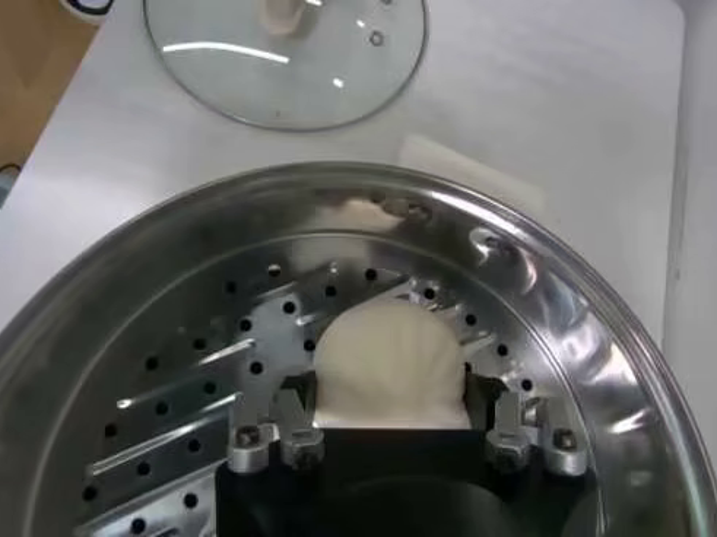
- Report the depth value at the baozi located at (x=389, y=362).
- 23.4 centimeters
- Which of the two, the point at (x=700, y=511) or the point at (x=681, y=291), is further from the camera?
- The point at (x=681, y=291)
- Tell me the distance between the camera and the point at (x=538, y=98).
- 50.4 centimeters
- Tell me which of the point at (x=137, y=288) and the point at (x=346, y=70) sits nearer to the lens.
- The point at (x=137, y=288)
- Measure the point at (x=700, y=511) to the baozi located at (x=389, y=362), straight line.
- 14.0 centimeters
